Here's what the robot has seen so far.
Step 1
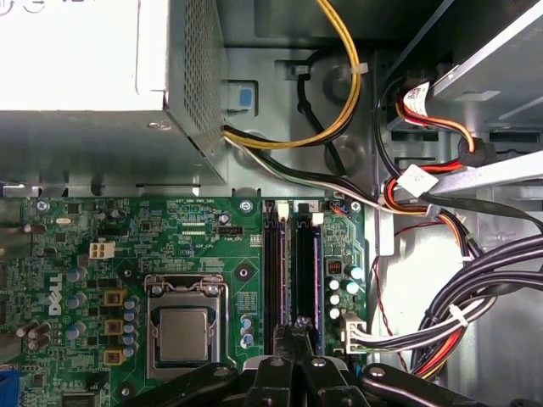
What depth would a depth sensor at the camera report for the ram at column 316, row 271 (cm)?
20.4 centimetres

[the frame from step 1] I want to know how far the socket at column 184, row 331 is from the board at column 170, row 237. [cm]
6.0 centimetres

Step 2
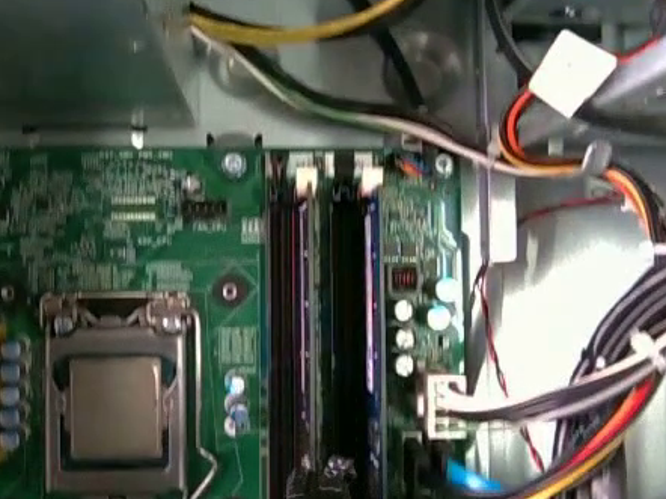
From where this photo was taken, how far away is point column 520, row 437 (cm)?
21.7 centimetres

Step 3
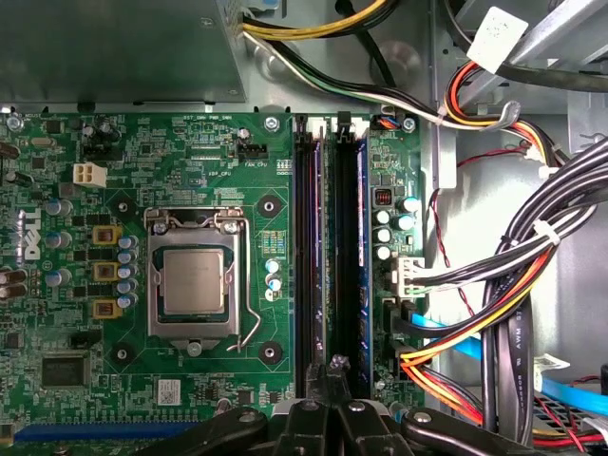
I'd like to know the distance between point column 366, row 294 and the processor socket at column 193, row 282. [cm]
8.5 centimetres

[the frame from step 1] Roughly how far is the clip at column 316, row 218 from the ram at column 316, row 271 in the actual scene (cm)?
3.2 centimetres

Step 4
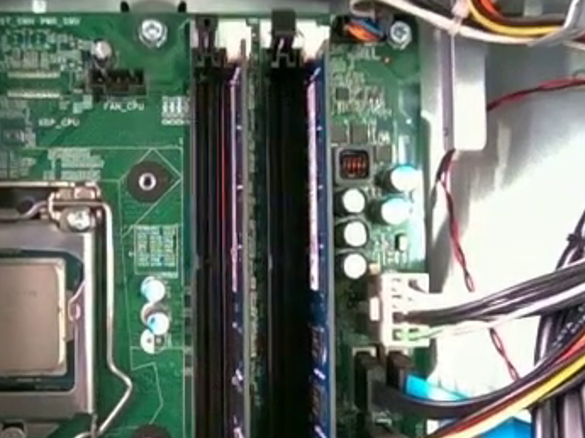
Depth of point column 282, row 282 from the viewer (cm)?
19.1 centimetres

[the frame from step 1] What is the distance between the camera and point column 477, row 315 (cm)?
16.6 centimetres

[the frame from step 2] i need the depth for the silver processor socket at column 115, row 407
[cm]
18.9 centimetres

